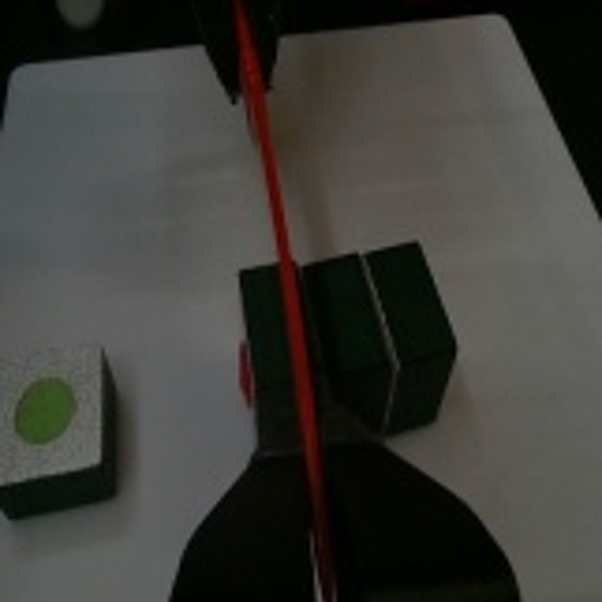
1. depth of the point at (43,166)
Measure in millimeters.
253
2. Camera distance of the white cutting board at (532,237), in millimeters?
236
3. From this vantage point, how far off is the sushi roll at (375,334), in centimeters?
17.3
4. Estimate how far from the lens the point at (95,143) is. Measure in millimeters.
259
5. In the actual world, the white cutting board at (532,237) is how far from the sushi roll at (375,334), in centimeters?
9.9
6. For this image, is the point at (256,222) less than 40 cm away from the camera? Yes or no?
Yes
